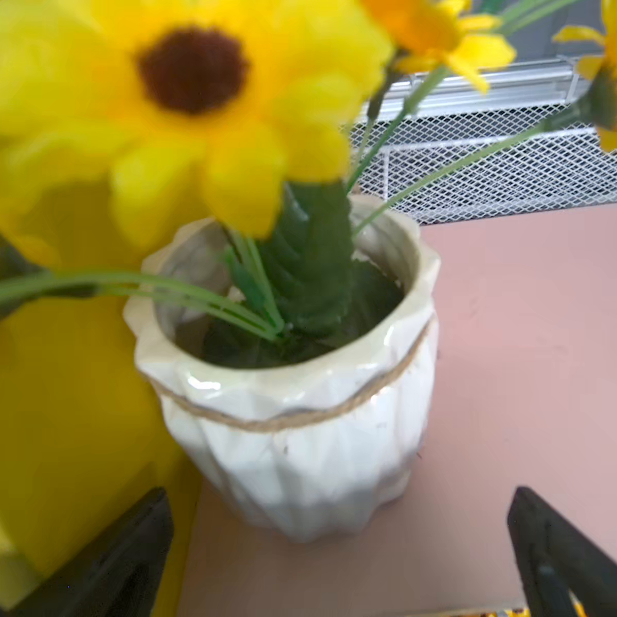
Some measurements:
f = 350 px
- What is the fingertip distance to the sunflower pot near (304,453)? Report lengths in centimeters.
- I estimate 2.5 cm.
